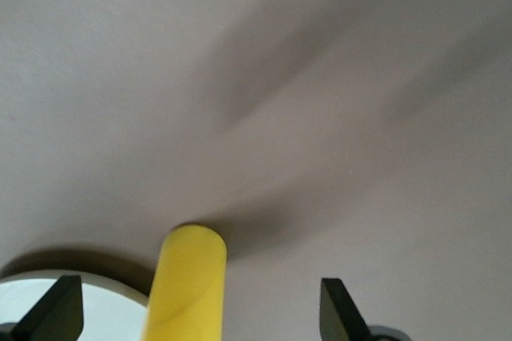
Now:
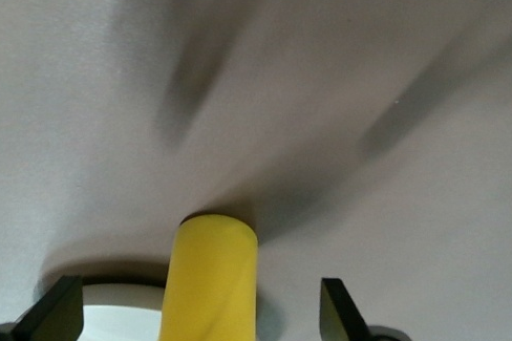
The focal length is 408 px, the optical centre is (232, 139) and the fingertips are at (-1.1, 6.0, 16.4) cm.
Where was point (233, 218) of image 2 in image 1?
[216, 233]
